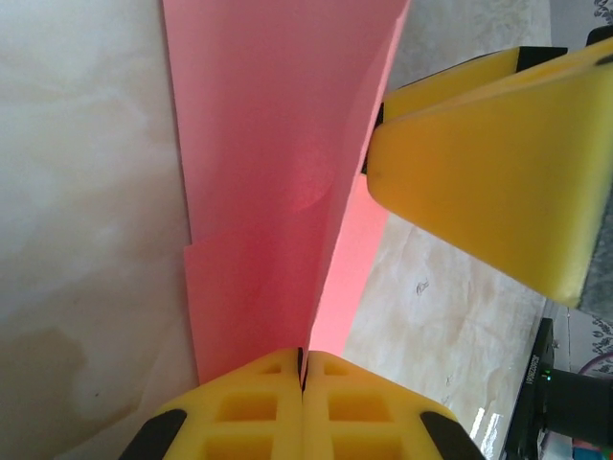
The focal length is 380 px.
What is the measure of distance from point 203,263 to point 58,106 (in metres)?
0.04

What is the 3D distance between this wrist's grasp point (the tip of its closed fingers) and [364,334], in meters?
0.05

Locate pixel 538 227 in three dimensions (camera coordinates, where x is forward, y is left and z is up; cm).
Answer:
(5.6, -3.6, 0.1)

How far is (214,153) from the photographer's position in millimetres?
80

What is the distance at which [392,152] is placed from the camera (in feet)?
0.23

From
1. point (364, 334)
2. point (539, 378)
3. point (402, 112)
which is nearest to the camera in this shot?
point (402, 112)

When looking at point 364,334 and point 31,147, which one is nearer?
point 31,147

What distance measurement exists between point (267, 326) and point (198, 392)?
0.02m

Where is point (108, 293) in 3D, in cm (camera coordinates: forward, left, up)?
(7.1, 3.6, -1.1)

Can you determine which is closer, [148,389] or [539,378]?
[148,389]

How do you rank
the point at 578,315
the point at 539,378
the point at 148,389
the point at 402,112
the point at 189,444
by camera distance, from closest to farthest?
the point at 189,444 → the point at 148,389 → the point at 402,112 → the point at 539,378 → the point at 578,315

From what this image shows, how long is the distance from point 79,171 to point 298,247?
0.146 ft

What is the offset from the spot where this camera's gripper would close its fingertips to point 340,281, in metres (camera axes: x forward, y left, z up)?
(0.033, -0.013, 0.018)

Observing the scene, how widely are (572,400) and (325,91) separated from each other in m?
0.43

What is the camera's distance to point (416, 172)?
6.8 cm

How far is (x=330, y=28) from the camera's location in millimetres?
67

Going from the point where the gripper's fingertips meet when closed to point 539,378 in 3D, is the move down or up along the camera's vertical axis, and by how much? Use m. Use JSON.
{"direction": "down", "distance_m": 0.114}

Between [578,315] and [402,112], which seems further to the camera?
[578,315]

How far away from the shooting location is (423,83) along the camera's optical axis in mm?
114

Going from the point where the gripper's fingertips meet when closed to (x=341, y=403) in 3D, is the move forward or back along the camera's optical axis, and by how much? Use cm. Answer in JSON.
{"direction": "back", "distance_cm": 2.2}

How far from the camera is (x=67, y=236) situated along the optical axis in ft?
0.21

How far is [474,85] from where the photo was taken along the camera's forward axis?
0.370 ft

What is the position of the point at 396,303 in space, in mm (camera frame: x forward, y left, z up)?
(159, -40, -30)

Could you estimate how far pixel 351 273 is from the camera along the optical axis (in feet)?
0.43

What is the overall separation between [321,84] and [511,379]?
36.0 centimetres

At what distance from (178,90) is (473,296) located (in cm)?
22.5

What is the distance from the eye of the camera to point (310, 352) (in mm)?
89
